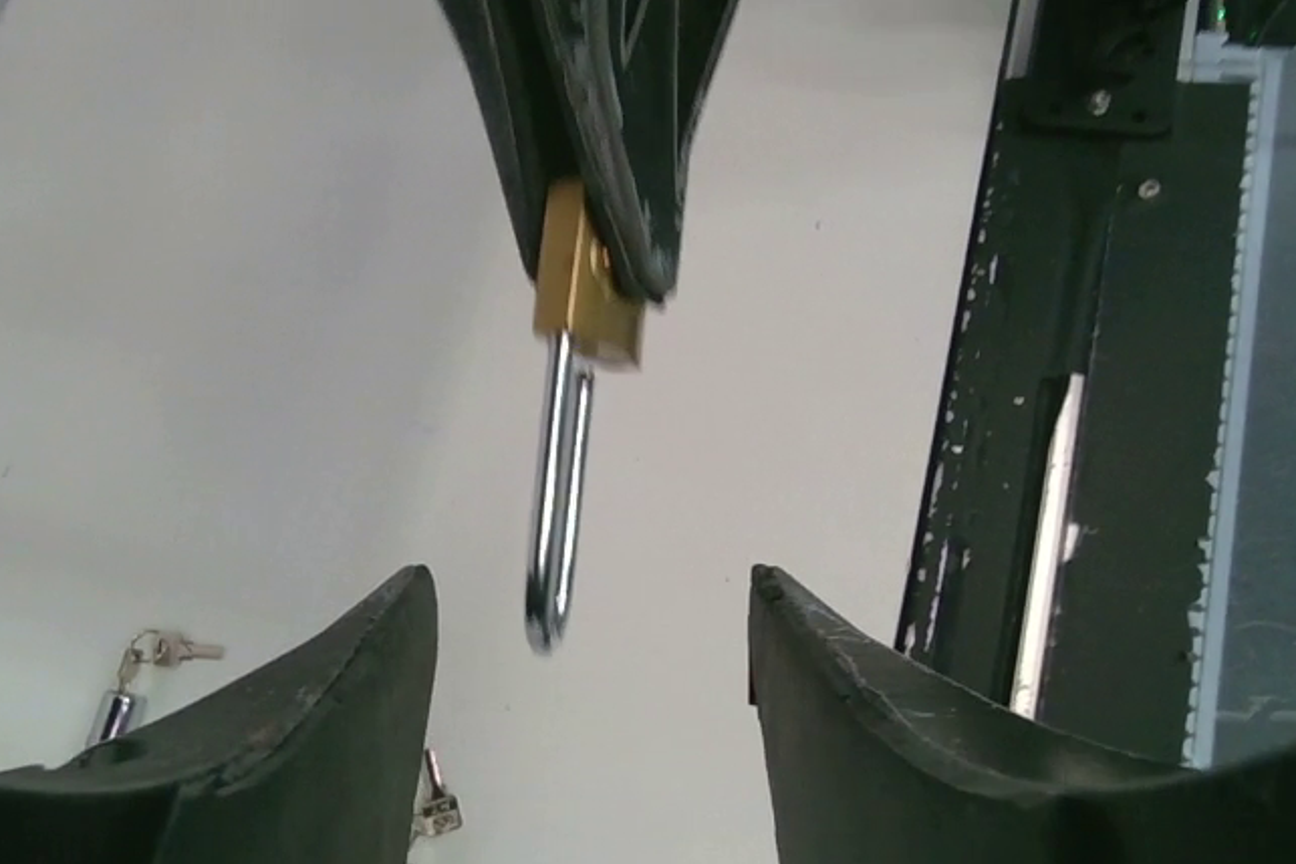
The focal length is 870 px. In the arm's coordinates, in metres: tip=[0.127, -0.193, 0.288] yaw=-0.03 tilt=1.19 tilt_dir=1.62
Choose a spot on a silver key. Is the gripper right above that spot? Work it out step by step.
Silver key: at (438, 820)
Spot straight below the gripper: (712, 687)
Gap right in the picture ~ -0.133 m
Gap up in the picture ~ -0.061 m
Picture right, in the arm's axes = (cos(yaw), sin(yaw)) = (cos(-0.03), sin(-0.03)) = (1.000, -0.030)
Picture up, in the arm's axes = (-sin(yaw), cos(yaw)) = (0.030, 1.000)
Move = gap right * picture right + gap up * picture up = -0.133 * (1.000, -0.030) + (-0.061) * (0.030, 1.000) = (-0.135, -0.057) m
Goal = tip + move = (0.127, -0.193) + (-0.135, -0.057) = (-0.008, -0.250) m
Distance to move = sqrt((-0.135)**2 + (-0.057)**2) = 0.147 m
Lined up (within 0.02 m)? 0.147 >= 0.02, so no
